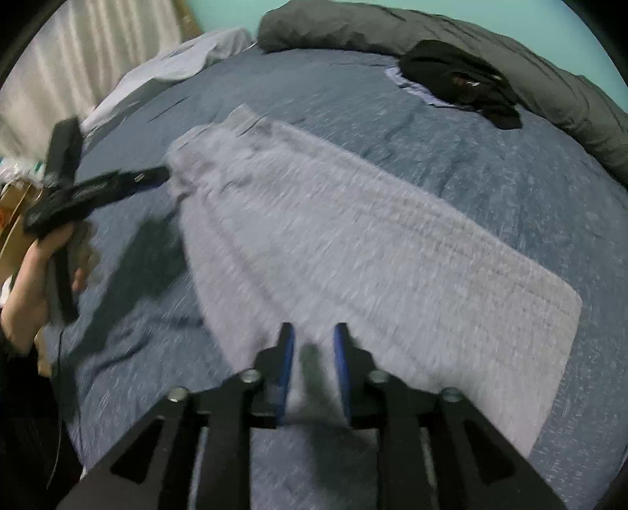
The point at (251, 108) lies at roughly 40.3 cm from the camera.
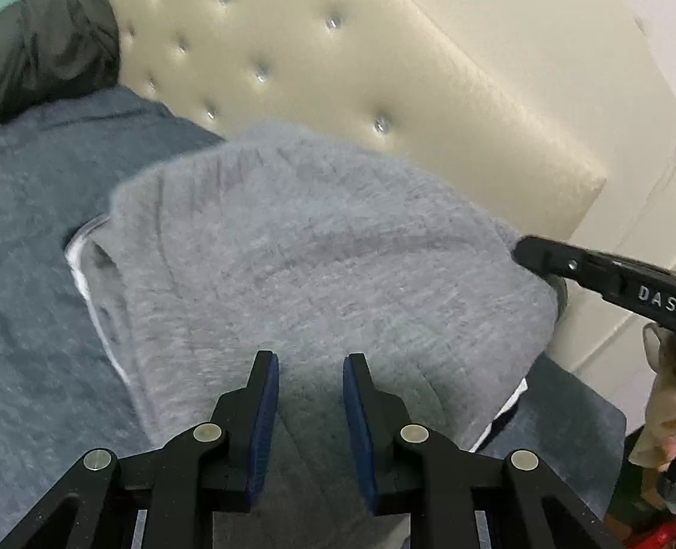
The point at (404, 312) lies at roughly 15.9 cm from the camera.
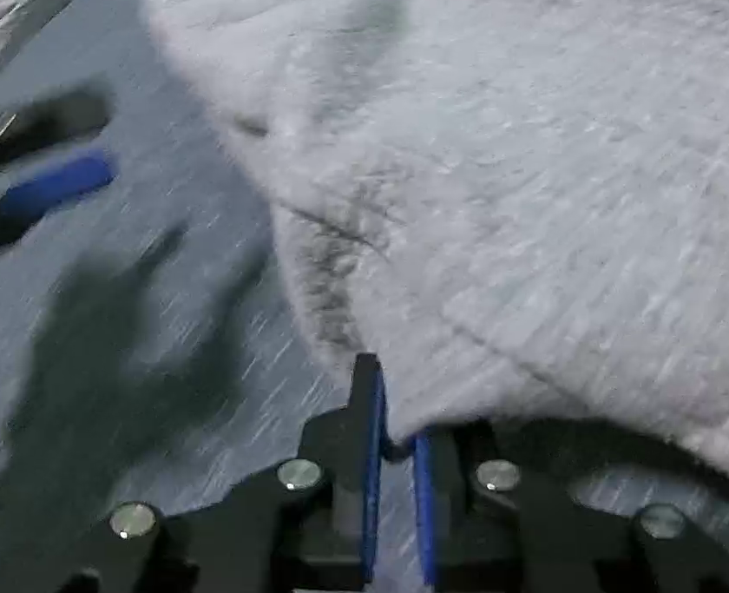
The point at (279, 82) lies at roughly 20.1 cm from the camera.
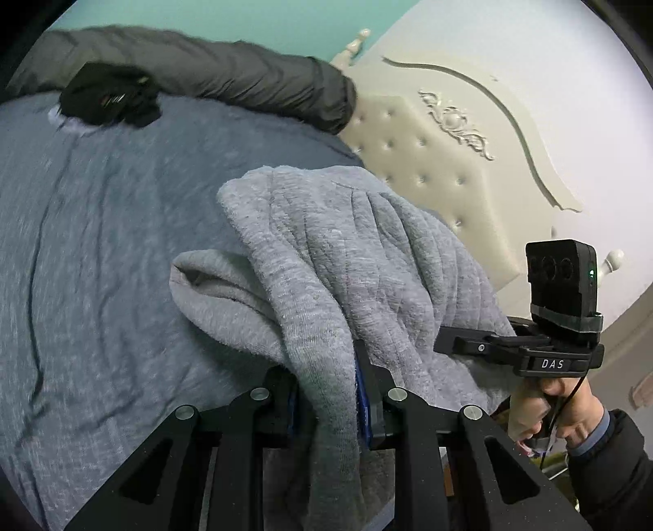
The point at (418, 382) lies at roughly 12.0 cm from the camera.
